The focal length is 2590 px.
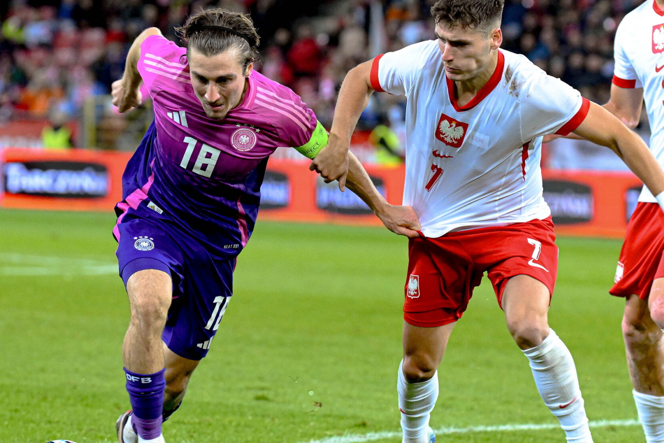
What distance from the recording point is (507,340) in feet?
68.5

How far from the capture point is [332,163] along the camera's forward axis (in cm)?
1059

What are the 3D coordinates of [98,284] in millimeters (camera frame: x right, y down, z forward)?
(-2394, 648, 26632)

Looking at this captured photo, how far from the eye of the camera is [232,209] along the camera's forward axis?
36.4 ft

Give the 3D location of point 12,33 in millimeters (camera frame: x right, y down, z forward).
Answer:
(-7347, -4323, 59722)

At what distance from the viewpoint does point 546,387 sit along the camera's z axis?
10.6m

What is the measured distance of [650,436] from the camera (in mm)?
11722

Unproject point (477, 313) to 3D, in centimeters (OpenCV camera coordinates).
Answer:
(136, 86, 2419)

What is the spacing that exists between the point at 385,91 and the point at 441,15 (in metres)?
1.22

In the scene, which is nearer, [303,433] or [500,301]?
[500,301]

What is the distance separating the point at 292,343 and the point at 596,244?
19930 mm

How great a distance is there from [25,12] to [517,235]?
5015cm

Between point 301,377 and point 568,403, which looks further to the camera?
point 301,377

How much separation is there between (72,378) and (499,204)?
5.89m

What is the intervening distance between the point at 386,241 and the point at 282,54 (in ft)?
56.0

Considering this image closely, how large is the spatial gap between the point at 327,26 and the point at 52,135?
417 inches

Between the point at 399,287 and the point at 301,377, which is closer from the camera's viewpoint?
the point at 301,377

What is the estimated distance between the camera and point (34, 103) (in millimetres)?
56526

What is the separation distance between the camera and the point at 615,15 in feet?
164

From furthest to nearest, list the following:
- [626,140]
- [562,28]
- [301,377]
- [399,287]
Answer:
[562,28]
[399,287]
[301,377]
[626,140]

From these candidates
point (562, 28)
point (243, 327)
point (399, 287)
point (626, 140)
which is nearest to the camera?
point (626, 140)

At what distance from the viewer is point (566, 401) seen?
34.6 ft

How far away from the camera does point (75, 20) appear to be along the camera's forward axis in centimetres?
6001
